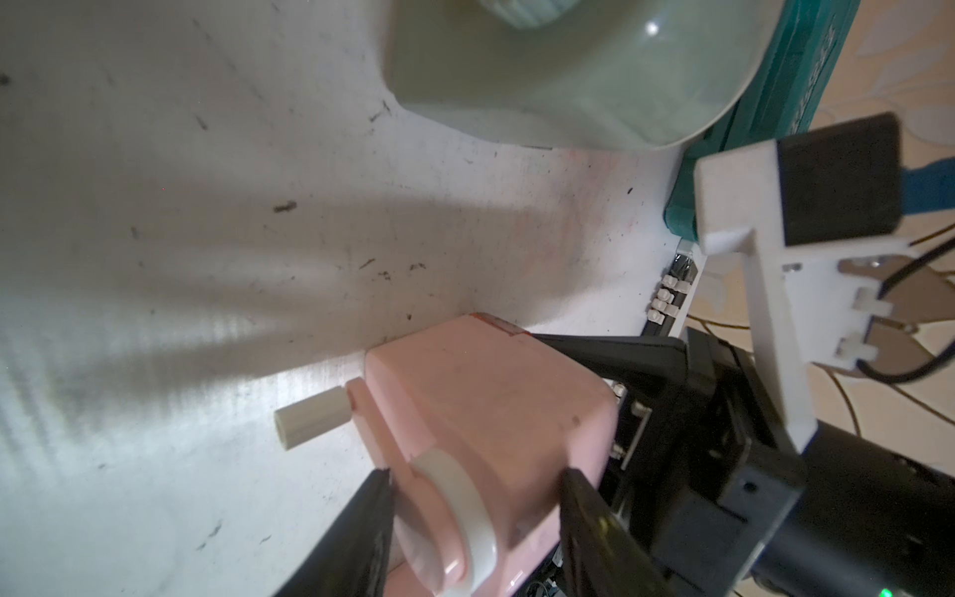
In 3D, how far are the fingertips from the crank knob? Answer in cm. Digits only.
5.8

